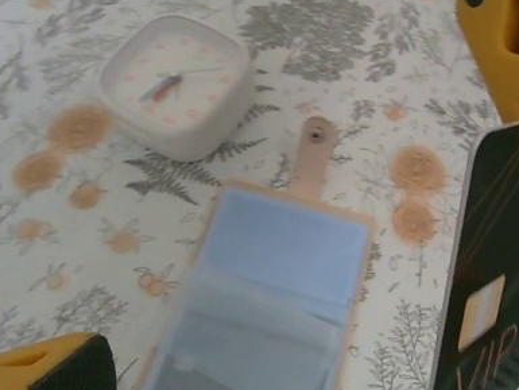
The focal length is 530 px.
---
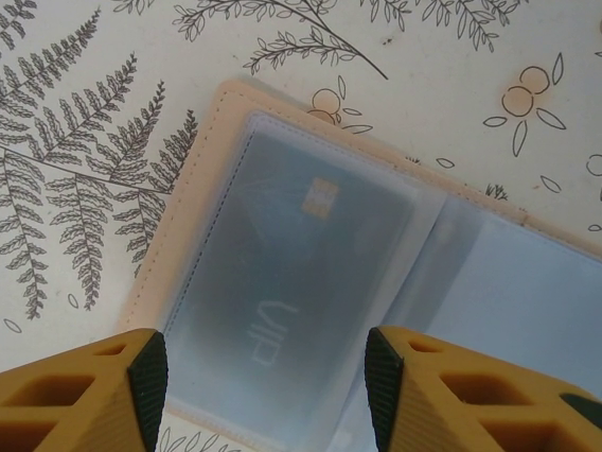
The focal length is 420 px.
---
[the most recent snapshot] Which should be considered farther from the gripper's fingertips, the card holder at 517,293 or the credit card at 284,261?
The card holder

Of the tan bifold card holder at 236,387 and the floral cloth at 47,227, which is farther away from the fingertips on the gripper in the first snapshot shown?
The floral cloth

